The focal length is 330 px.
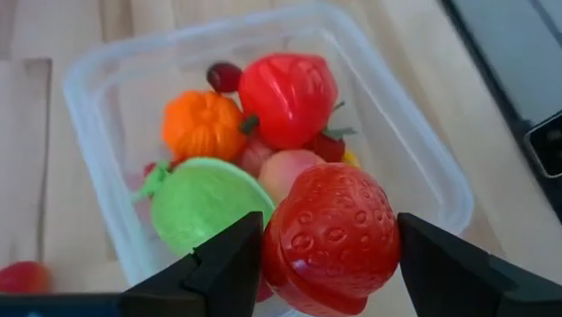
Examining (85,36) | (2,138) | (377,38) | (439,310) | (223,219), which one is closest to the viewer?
(439,310)

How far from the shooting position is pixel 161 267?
0.196 meters

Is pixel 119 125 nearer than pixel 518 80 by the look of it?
Yes

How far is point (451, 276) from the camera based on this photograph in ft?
0.230

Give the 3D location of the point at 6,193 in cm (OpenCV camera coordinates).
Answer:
(-16.4, 2.1, 20.3)

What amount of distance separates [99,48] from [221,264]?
252mm

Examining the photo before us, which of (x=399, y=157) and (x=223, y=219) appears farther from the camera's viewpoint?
(x=399, y=157)

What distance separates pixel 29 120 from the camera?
8.89 inches

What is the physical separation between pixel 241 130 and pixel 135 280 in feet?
0.348

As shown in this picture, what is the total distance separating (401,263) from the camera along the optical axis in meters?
0.096

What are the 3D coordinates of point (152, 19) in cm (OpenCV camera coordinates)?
(-10.6, -11.5, 28.0)

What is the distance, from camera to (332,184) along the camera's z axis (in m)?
0.094

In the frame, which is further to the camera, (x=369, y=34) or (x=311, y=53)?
(x=369, y=34)

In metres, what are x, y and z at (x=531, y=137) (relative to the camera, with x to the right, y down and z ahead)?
(0.210, -0.018, 0.262)

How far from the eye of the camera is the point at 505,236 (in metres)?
0.237

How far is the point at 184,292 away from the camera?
5.8cm

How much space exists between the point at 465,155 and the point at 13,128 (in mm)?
332

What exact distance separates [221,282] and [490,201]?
0.256 metres

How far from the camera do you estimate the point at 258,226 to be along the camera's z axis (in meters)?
0.096

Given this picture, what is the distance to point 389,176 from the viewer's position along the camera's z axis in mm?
246

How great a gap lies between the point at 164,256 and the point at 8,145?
0.407 feet

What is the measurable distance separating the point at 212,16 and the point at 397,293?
0.871ft

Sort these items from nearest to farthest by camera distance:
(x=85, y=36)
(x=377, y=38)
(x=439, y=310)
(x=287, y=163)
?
(x=439, y=310) → (x=287, y=163) → (x=85, y=36) → (x=377, y=38)
